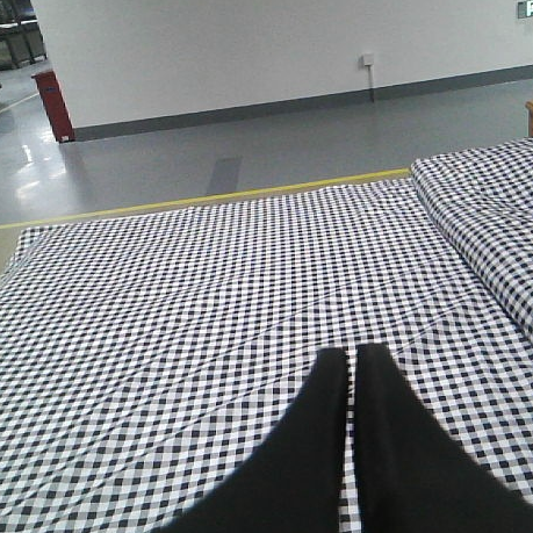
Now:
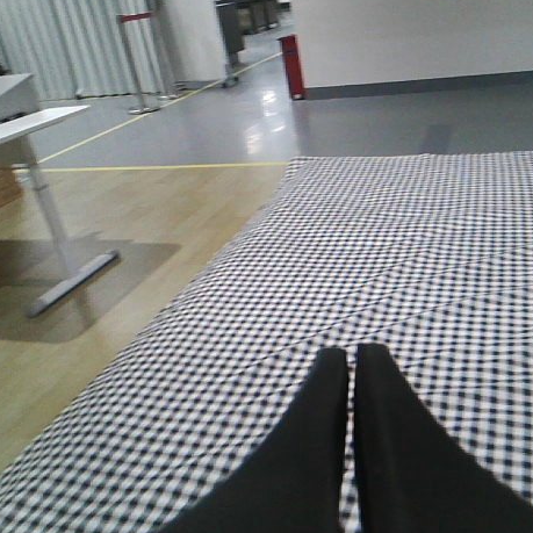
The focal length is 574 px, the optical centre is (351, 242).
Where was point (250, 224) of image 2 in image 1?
out of view
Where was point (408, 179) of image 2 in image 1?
[167, 242]
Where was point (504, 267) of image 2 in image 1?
[269, 349]
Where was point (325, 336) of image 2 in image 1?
[29, 505]
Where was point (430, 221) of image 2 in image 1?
[187, 297]
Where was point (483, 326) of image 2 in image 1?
[241, 443]
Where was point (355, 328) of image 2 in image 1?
[74, 482]
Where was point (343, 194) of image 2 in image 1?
[83, 273]
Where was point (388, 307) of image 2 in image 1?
[122, 437]
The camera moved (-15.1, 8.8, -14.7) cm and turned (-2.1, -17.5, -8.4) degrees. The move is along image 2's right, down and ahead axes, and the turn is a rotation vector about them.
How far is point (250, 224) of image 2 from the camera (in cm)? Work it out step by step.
Match in image 1: out of view, so can't triangulate
Depth ≈ 141.1 cm
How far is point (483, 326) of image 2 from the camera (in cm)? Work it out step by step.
Match in image 1: (241, 443)
Lens distortion: small
Corrected for the turn = (241, 443) rotated by (2.1, 17.5, 8.4) degrees = (392, 411)
Disparity in x = 392 - 483 = -91 px
Pixels from centre = 392 - 351 = 41 px
Depth = (focal length * move right - pixels from centre * move ahead) / disparity = (574 * (-15.1) - 41 * (-14.7)) / (-91) = (-8667.4 - (-602.7)) / (-91) = -8064.7 / (-91) = 88.6 cm
